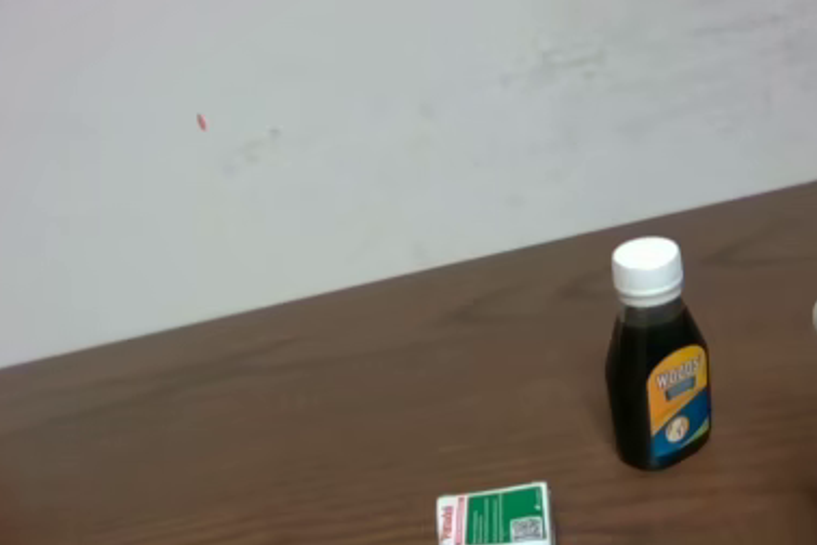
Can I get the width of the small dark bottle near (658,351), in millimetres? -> Width-wise, the small dark bottle near (658,351) comes in at 46 millimetres.
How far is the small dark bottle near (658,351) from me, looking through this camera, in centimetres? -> The estimated depth of the small dark bottle near (658,351) from the camera is 31.5 centimetres.
